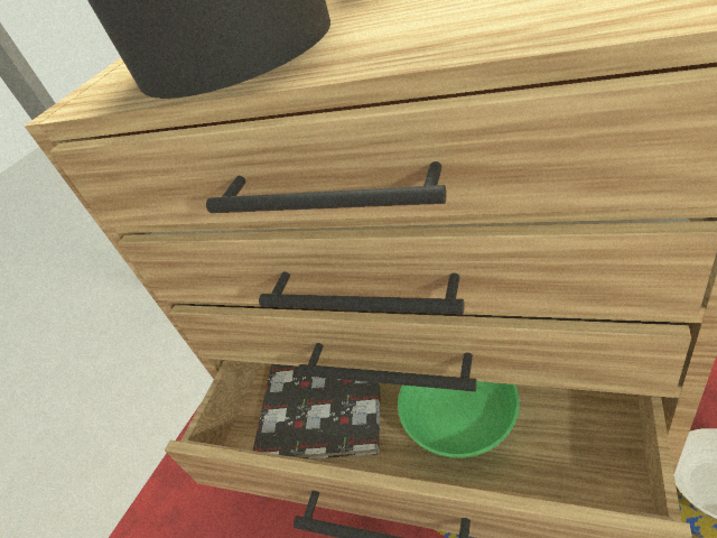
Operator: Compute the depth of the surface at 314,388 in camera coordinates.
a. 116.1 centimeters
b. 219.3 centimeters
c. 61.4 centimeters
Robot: c
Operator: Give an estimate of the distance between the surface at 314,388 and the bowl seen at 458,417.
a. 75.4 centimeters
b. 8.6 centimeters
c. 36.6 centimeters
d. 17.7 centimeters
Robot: d
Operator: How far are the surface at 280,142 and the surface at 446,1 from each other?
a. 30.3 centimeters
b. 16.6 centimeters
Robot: b
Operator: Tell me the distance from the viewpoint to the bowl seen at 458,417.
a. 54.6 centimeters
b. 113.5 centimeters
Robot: a
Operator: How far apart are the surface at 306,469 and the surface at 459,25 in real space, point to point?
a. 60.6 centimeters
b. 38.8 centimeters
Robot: b
